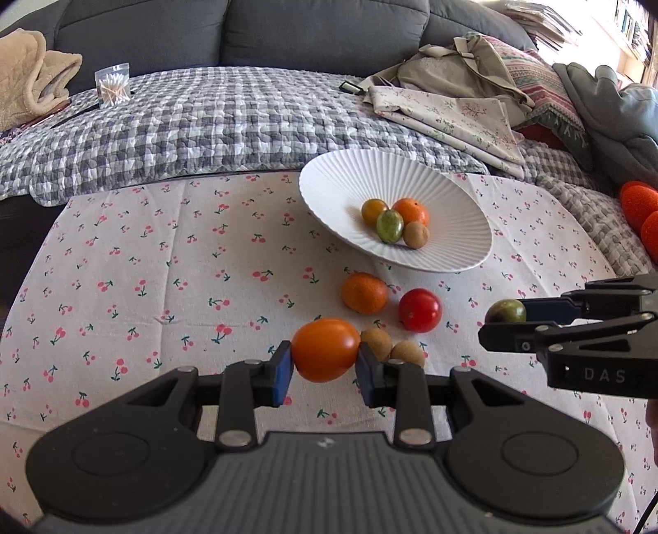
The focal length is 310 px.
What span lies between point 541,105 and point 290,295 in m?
0.711

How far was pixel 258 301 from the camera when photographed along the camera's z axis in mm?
251

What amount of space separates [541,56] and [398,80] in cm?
51.5

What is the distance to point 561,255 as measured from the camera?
1.157 feet

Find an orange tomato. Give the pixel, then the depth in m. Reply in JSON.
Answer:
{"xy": [326, 349], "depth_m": 0.142}

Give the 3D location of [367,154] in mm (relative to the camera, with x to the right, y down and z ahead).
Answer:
(55, -158, 373)

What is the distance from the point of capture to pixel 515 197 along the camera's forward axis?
0.427 meters

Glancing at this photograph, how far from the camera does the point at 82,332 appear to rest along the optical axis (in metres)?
0.197

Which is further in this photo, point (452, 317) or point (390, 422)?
point (452, 317)

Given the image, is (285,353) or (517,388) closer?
(285,353)

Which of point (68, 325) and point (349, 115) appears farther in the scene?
point (349, 115)

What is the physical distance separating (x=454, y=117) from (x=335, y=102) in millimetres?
259

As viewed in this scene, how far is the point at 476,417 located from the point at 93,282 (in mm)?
310

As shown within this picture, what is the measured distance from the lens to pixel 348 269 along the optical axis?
0.286 m

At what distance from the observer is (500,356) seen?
0.237m

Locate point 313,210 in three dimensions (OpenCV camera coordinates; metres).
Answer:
(-0.010, -0.058, 0.266)

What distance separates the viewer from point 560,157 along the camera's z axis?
1.722ft

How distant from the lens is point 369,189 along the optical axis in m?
0.357
